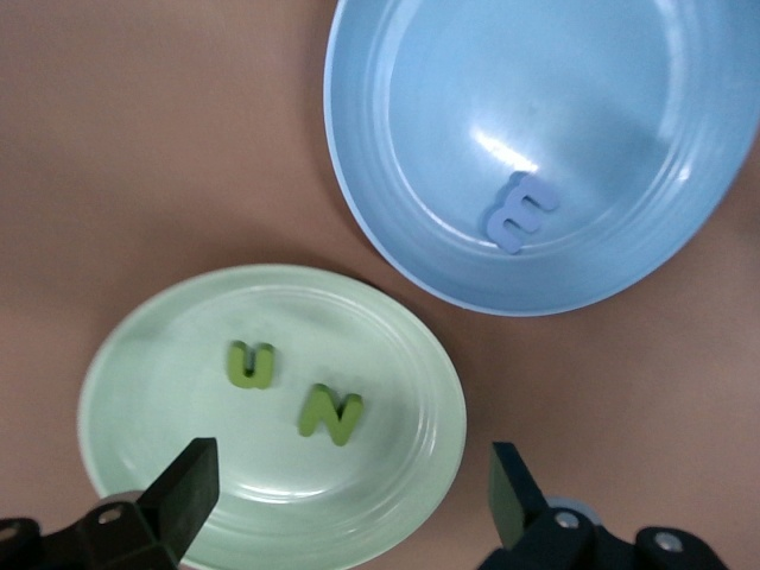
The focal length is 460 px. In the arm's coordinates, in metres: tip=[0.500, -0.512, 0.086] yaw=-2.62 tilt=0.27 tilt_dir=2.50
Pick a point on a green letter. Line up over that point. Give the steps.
Green letter: pixel (321, 409)
Going straight down, the gripper lands at: (346, 357)
Offset right in the image: about -0.015 m
Offset up in the image: about -0.027 m
Image right, in the arm's axes = (cos(yaw), sin(yaw)) = (cos(-2.62), sin(-2.62)) = (-0.867, -0.498)
Image up, in the arm's axes = (-sin(yaw), cos(yaw)) = (0.498, -0.867)
Move = offset right * image right + offset up * image up = -0.015 * (-0.867, -0.498) + (-0.027) * (0.498, -0.867) = (0.000, 0.031) m
Target = tip + move = (0.500, -0.512) + (0.000, 0.031) = (0.500, -0.481) m
Length of the move = sqrt(0.000^2 + 0.031^2) = 0.031 m
Lined up already (within 0.02 m)? 0.031 >= 0.02, so no
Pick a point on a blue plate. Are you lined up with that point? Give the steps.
Blue plate: pixel (531, 151)
Going straight down, the gripper lands at: (346, 357)
Offset right in the image: about 0.090 m
Offset up in the image: about 0.102 m
Image right, in the arm's axes = (cos(yaw), sin(yaw)) = (cos(-2.62), sin(-2.62)) = (-0.867, -0.498)
Image up, in the arm's axes = (-sin(yaw), cos(yaw)) = (0.498, -0.867)
Move = offset right * image right + offset up * image up = 0.090 * (-0.867, -0.498) + 0.102 * (0.498, -0.867) = (-0.027, -0.133) m
Target = tip + move = (0.500, -0.512) + (-0.027, -0.133) = (0.473, -0.645) m
Length of the move = sqrt((-0.027)^2 + (-0.133)^2) = 0.136 m
Lined up (within 0.02 m)? 0.136 >= 0.02, so no
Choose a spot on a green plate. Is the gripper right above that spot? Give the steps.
Green plate: pixel (312, 504)
Going straight down, the gripper lands at: (346, 357)
Offset right in the image: about -0.025 m
Offset up in the image: about -0.098 m
Image right, in the arm's axes = (cos(yaw), sin(yaw)) = (cos(-2.62), sin(-2.62)) = (-0.867, -0.498)
Image up, in the arm's axes = (-sin(yaw), cos(yaw)) = (0.498, -0.867)
Move = offset right * image right + offset up * image up = -0.025 * (-0.867, -0.498) + (-0.098) * (0.498, -0.867) = (-0.027, 0.097) m
Target = tip + move = (0.500, -0.512) + (-0.027, 0.097) = (0.473, -0.415) m
Length of the move = sqrt((-0.027)^2 + 0.097^2) = 0.101 m
Lined up (within 0.02 m)? 0.101 >= 0.02, so no
